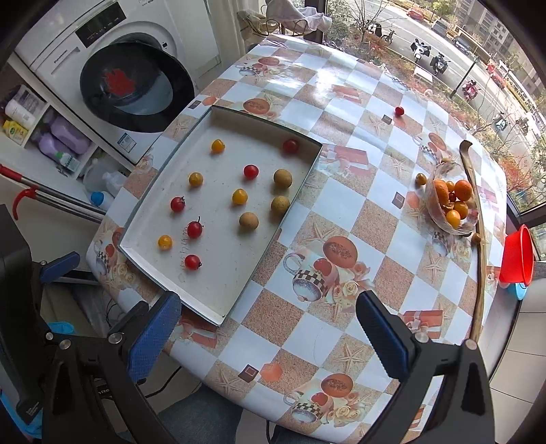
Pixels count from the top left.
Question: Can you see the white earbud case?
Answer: No

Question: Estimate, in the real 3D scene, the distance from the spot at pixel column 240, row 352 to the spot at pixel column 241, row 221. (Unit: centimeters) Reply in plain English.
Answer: Straight-line distance, the spot at pixel column 240, row 352 to the spot at pixel column 241, row 221: 18.2 centimetres.

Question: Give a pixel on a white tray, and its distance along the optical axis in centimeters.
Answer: column 218, row 294, 27.6 centimetres

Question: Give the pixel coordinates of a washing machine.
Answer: column 130, row 85

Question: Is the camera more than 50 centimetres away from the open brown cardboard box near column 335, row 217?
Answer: I don't see the open brown cardboard box anywhere in the frame.

